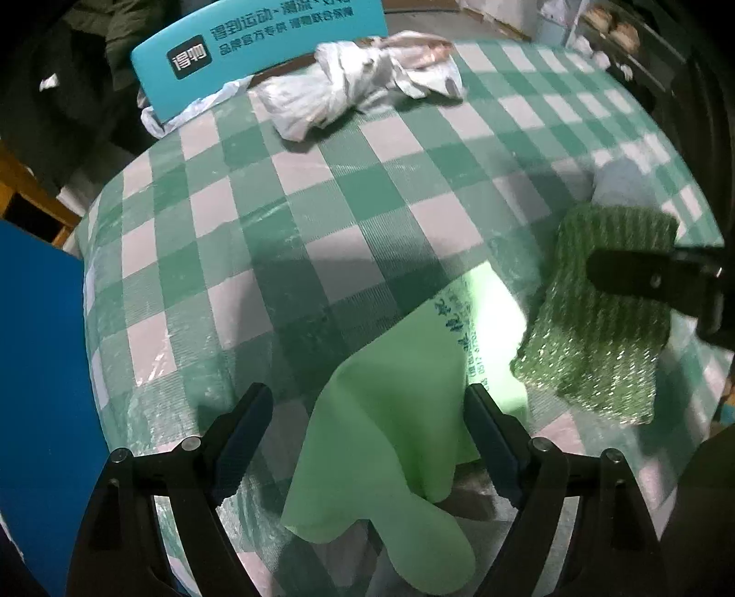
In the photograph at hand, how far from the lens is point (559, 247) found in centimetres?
13.3

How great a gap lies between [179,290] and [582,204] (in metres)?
0.26

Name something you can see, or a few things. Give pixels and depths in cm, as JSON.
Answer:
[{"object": "pale-green thin printed cloth", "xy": [394, 413], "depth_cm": 10.4}, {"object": "flat cloth", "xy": [391, 436], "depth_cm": 10.1}, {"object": "green-and-white checked table", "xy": [321, 206], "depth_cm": 14.5}]

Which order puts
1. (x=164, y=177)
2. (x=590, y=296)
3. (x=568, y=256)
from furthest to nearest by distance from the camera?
(x=164, y=177), (x=568, y=256), (x=590, y=296)

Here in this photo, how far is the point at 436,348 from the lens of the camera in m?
0.11

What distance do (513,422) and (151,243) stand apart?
20.8 centimetres

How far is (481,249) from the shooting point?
13.9 cm

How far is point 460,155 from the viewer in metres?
0.15

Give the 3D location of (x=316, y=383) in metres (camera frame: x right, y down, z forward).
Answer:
(-0.023, 0.034, 0.125)

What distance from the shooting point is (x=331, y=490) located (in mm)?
104

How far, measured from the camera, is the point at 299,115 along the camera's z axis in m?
0.12

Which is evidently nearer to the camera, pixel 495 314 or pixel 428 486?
pixel 428 486

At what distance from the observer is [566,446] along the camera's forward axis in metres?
0.11

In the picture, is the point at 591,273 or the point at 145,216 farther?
the point at 145,216

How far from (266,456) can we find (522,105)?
0.976 ft

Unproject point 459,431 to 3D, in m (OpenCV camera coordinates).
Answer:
(0.038, 0.049, 0.102)

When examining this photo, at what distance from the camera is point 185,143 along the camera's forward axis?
0.15 metres

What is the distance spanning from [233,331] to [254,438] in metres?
0.06
